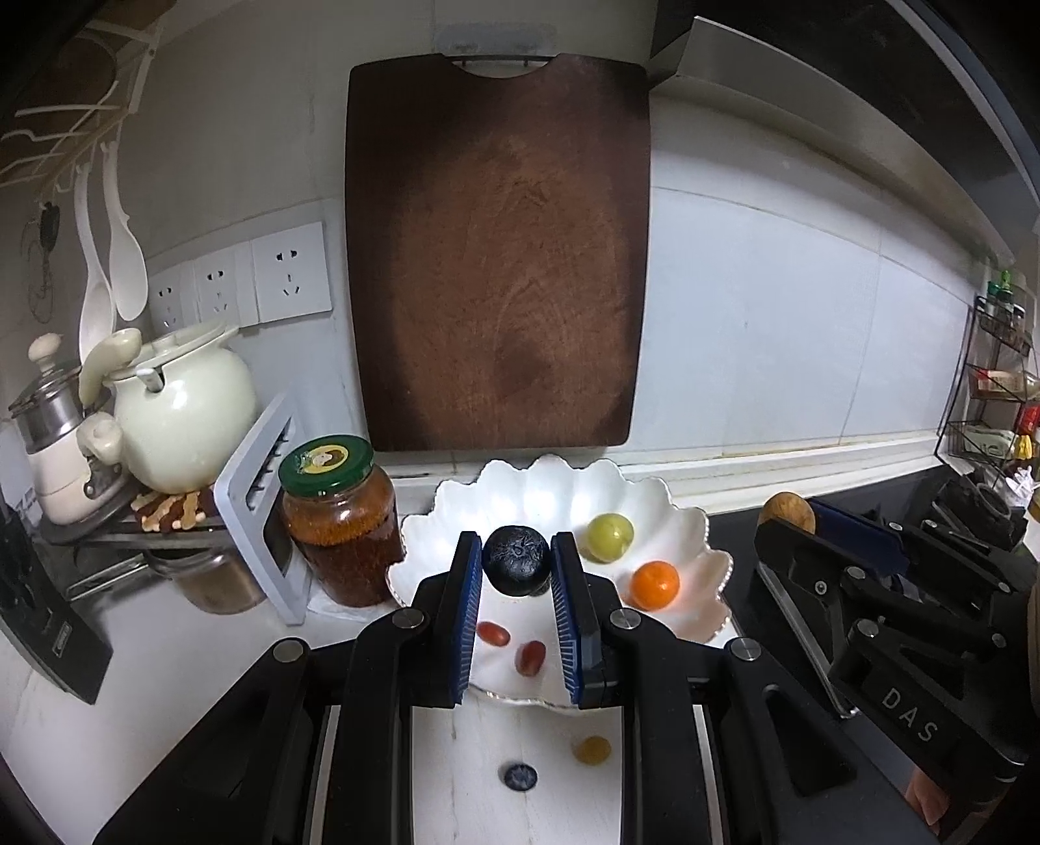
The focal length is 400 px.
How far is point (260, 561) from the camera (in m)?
0.25
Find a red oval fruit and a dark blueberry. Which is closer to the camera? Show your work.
Red oval fruit: pixel (489, 632), depth ≈ 30.0 cm
Dark blueberry: pixel (514, 558), depth ≈ 11.3 cm
Comparison: 11.3 < 30.0
Answer: dark blueberry
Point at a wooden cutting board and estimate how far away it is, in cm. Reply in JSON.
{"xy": [500, 201], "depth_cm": 29.1}
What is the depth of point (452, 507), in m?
0.39
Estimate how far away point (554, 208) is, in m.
0.30
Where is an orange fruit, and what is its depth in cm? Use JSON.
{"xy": [655, 582], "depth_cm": 31.3}
